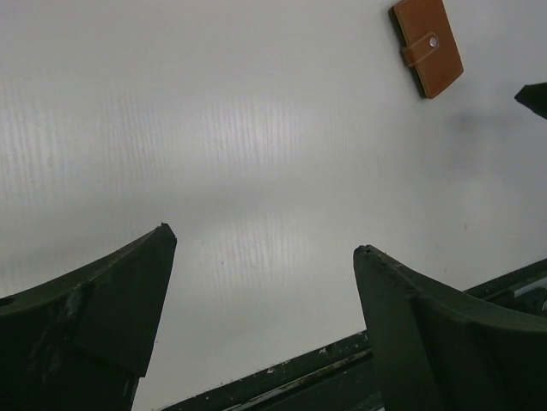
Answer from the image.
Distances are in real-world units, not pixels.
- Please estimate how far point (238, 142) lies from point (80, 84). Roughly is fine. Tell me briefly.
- 0.11 m
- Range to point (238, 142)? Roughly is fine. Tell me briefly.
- Roughly 0.27 m from the viewpoint.
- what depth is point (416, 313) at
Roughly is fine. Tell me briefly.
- About 0.08 m from the camera.
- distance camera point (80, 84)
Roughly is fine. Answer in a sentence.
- I'd say 0.22 m.
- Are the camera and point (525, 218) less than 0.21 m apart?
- no
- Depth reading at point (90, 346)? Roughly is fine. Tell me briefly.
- Approximately 0.09 m.
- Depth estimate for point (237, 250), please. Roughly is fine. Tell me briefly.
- Roughly 0.28 m.
